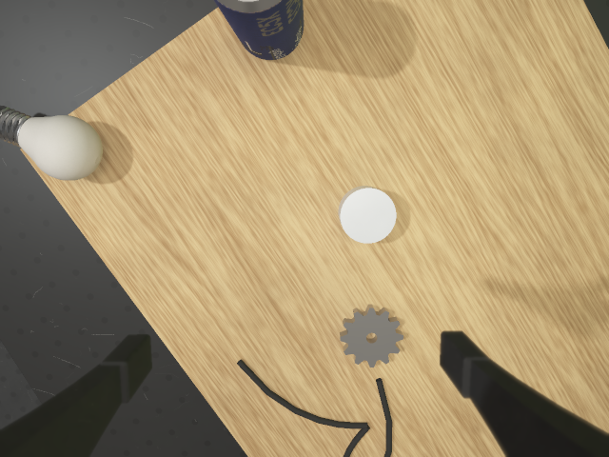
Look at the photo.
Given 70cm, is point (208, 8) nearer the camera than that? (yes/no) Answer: Yes.
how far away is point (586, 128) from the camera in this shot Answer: 36.7cm.
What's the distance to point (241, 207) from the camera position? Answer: 38.2cm.
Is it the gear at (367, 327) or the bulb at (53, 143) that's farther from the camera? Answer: The gear.
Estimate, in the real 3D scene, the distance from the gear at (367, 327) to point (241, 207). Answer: 15.0cm.
